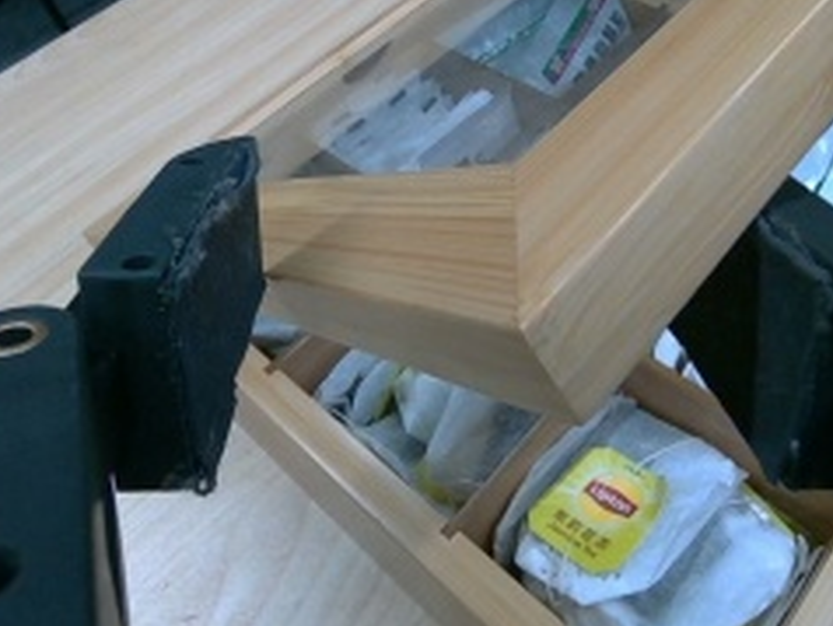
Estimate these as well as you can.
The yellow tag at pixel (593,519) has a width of 2.4 cm.
